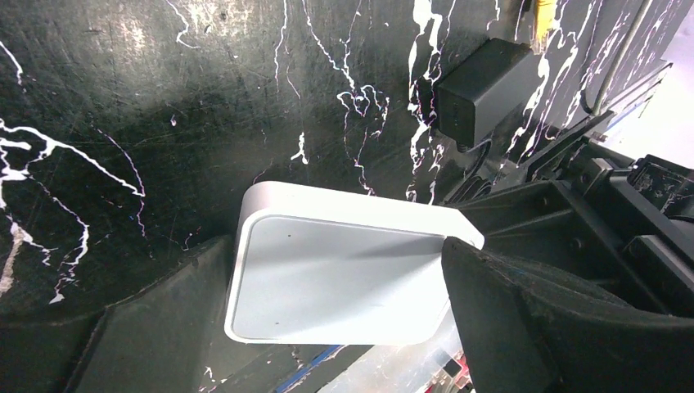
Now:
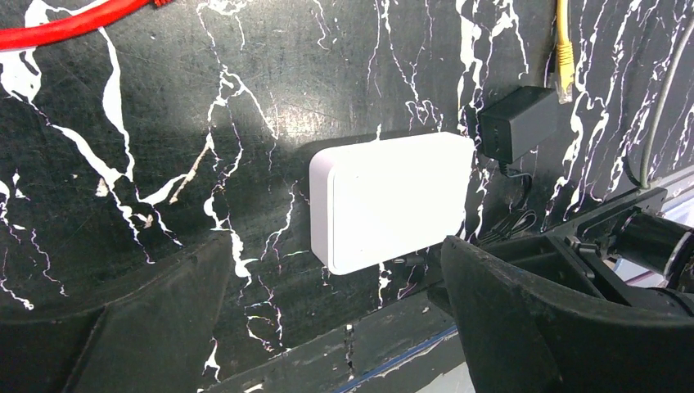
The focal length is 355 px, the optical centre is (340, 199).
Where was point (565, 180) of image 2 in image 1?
[523, 130]
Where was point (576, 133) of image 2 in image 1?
[542, 78]
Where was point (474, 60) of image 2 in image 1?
[431, 17]
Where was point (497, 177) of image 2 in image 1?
[453, 151]
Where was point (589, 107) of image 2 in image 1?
[560, 46]
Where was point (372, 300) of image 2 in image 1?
hidden
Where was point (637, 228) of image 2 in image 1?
[583, 161]
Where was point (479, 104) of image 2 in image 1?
[435, 73]
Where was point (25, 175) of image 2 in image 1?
out of view
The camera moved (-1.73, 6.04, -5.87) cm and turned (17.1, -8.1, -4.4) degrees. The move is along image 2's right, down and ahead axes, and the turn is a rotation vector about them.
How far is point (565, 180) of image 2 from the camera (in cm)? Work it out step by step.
In image 1: (523, 130)
Lens distortion: small
Without the rotation = (523, 130) rotated by (-17.1, 8.1, 4.4) degrees = (591, 253)
Shift in y = 253 - 180 = 73 px
Pixels from centre = 253 - 199 = 54 px
Depth = (focal length * move down - pixels from centre * move ahead) / shift = (355 * 6.04 - 54 * (-5.87)) / 73 = (2144.2 - (-316.98)) / 73 = 2461.18 / 73 = 33.7 cm
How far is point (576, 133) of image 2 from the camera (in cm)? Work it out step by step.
In image 1: (542, 78)
Lens distortion: small
Without the rotation = (542, 78) rotated by (-17.1, 8.1, 4.4) degrees = (607, 201)
Shift in y = 201 - 133 = 68 px
Pixels from centre = 201 - 199 = 2 px
Depth = (focal length * move down - pixels from centre * move ahead) / shift = (355 * 6.04 - 2 * (-5.87)) / 68 = (2144.2 - (-11.74)) / 68 = 2155.94 / 68 = 31.7 cm
